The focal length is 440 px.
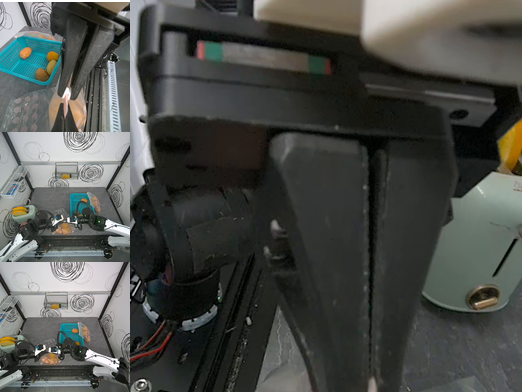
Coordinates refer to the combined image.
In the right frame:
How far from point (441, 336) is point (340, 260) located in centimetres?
42.4

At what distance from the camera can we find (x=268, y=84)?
0.332 feet

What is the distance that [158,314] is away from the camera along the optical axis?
39.9 centimetres

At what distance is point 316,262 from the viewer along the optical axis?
0.320 ft

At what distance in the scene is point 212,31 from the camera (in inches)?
4.01

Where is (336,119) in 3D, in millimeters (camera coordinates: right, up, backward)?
(3, 16, -103)

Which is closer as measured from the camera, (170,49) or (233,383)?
(170,49)

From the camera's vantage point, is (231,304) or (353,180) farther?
(231,304)

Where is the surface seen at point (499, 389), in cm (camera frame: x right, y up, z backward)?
(19.0, -19.7, -44.3)

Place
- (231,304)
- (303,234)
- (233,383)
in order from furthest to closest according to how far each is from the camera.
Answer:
(231,304) → (233,383) → (303,234)

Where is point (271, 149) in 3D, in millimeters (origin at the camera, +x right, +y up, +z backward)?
(-12, 9, -100)

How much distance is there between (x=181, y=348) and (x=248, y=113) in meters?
0.347

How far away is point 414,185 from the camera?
105 mm

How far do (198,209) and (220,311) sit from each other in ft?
0.476

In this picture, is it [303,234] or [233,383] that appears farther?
[233,383]

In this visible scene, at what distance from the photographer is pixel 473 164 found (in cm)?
13.5

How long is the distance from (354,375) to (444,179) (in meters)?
0.049

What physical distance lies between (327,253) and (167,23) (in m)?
0.056

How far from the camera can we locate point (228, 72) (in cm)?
9.9

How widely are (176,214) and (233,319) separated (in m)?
0.158

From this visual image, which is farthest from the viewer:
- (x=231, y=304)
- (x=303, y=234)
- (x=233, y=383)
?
(x=231, y=304)

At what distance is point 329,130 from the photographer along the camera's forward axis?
4.00 inches

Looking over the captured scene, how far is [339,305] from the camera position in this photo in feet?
0.323
